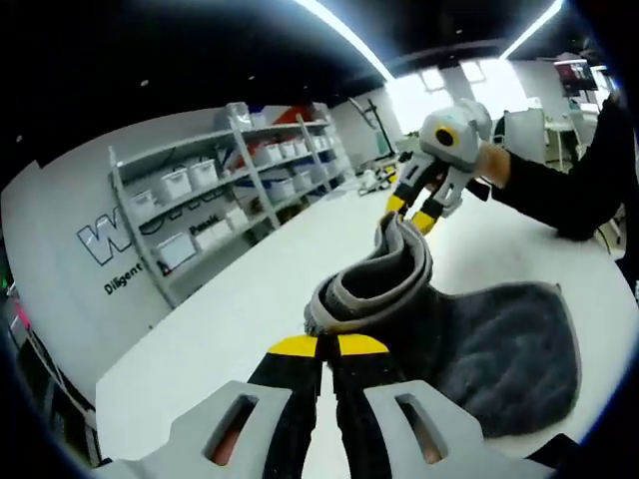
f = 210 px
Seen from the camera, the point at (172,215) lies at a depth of 2.06 metres.
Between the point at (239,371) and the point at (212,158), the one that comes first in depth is the point at (239,371).
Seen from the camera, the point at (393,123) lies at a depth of 4.94 metres.
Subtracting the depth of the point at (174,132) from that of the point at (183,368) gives -1.76 metres.
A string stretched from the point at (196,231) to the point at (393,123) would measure 5.35 metres.
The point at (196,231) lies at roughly 2.32 metres from the camera.
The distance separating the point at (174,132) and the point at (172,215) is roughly 1.18 metres.
